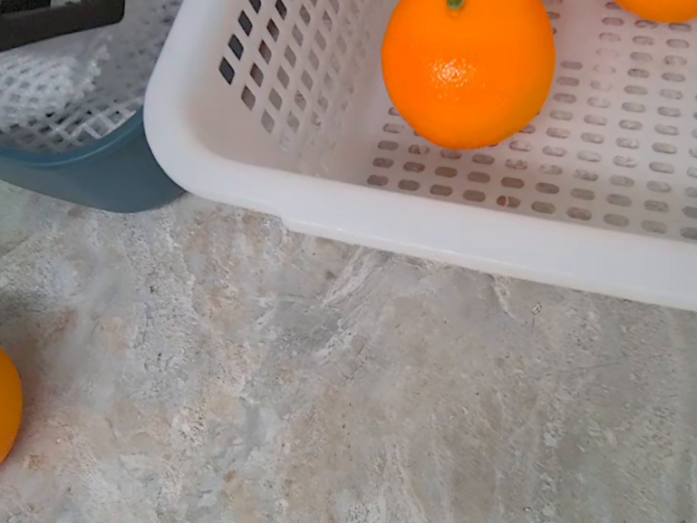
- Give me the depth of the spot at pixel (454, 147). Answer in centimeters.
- 27 cm
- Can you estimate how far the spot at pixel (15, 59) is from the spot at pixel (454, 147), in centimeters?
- 20 cm
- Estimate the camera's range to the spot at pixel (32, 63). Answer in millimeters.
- 296 mm
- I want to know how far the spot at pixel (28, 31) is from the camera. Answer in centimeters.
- 27 cm
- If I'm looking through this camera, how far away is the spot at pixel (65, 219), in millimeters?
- 342 mm
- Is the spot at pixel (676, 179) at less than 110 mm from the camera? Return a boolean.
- false
